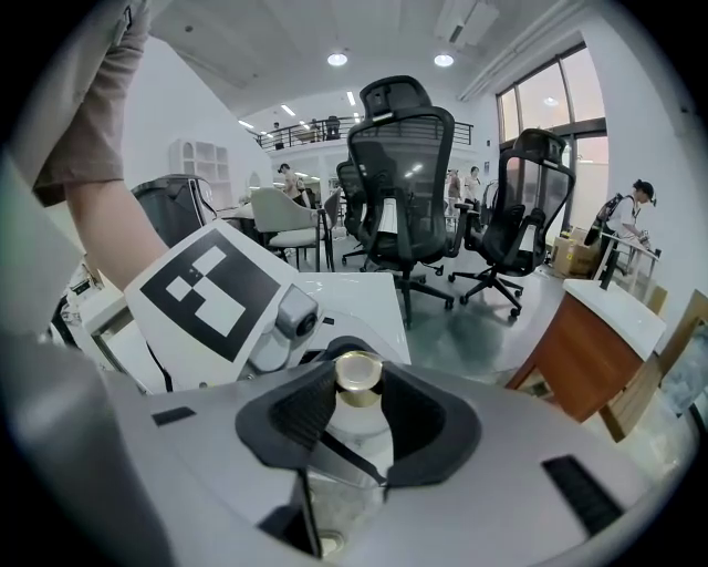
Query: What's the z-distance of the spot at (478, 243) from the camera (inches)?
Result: roughly 38 in
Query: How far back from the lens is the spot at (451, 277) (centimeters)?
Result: roughly 144 cm
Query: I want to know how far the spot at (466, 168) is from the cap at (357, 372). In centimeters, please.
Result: roughly 720 cm
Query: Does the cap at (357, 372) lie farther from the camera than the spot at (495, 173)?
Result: no
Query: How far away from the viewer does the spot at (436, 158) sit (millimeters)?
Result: roughly 531 mm
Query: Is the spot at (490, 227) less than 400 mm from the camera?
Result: no
